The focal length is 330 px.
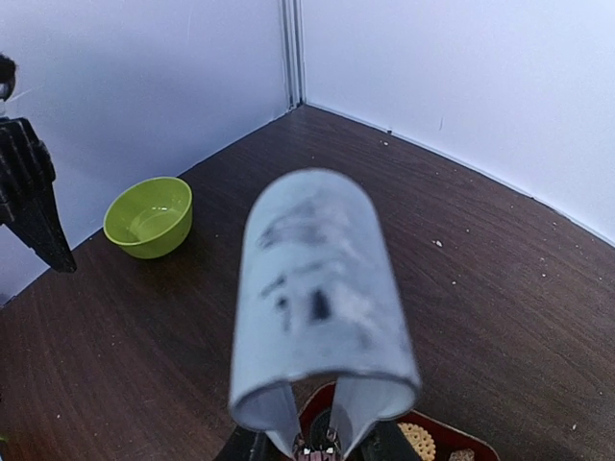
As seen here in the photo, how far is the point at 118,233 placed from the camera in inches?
13.31

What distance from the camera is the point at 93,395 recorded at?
23.6 centimetres

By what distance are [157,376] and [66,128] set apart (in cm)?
33.9

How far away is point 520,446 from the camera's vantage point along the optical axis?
0.639ft

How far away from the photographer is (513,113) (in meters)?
0.38

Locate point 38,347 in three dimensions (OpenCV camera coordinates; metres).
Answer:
(-0.313, 0.136, 0.263)

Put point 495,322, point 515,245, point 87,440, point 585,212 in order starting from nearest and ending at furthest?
1. point 87,440
2. point 495,322
3. point 515,245
4. point 585,212

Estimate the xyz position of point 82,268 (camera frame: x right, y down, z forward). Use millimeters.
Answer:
(-294, 51, 343)

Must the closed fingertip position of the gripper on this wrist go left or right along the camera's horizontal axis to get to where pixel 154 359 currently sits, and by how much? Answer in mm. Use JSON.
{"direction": "left", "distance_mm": 152}

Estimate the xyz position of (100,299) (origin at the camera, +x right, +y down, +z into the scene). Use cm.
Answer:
(-24.3, 8.1, 31.4)

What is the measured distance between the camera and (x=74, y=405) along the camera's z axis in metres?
0.23

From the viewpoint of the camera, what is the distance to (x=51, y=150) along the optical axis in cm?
32.9

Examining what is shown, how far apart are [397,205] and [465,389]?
0.781 feet

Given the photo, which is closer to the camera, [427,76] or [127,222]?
[127,222]

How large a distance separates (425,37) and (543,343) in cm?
43.0

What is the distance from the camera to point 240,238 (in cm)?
37.3

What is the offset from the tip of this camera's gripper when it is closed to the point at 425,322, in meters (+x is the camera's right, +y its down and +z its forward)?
(0.106, 0.035, 0.197)

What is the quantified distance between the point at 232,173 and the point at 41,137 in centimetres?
28.2

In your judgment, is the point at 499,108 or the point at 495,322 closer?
the point at 495,322

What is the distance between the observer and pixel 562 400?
21.3 centimetres

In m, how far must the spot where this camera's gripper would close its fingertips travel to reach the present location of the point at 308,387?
0.18

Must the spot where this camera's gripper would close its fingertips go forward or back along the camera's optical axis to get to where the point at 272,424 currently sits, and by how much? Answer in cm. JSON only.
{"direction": "back", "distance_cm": 2.7}

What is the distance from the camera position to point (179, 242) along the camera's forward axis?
0.35 metres

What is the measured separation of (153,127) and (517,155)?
554 mm

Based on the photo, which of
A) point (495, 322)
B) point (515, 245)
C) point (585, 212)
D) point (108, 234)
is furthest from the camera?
point (585, 212)

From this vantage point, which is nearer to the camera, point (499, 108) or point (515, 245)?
point (515, 245)

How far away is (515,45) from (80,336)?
2.076 feet
